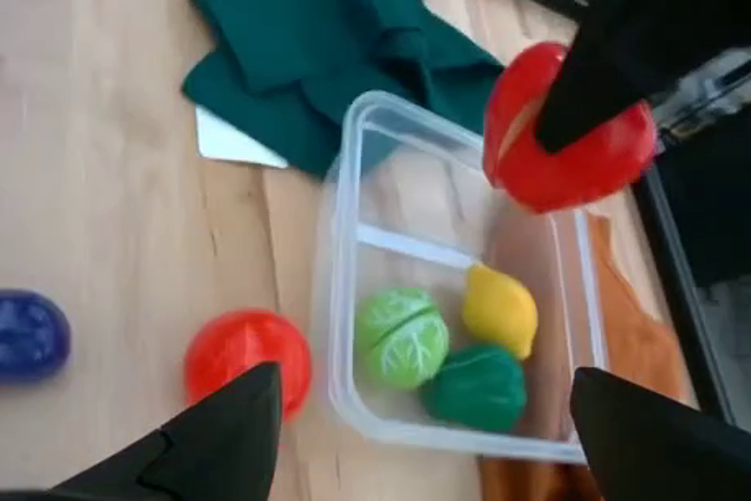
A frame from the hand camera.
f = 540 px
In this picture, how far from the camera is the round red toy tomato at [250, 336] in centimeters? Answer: 21.5 centimetres
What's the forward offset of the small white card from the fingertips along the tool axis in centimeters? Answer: 19.9 centimetres
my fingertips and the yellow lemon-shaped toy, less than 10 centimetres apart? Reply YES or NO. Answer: NO
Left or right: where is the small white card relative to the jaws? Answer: left
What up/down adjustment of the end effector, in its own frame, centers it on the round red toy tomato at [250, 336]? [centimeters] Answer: down by 3.4 centimetres
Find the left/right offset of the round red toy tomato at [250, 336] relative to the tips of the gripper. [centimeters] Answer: left by 6.1 centimetres
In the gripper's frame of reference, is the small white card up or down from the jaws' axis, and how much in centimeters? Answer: up by 3.3 centimetres
